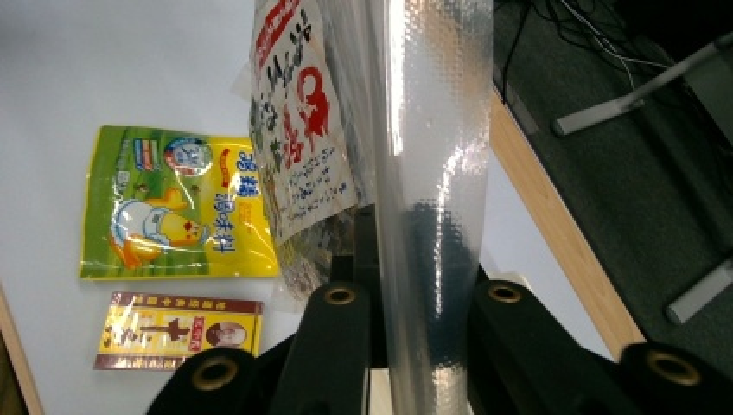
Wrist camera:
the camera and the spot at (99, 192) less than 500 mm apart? yes
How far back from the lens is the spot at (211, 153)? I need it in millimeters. 364
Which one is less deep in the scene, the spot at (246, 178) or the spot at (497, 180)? spot at (246, 178)
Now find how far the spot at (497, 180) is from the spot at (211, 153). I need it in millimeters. 331
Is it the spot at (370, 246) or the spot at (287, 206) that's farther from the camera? spot at (287, 206)
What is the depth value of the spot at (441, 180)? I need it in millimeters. 69
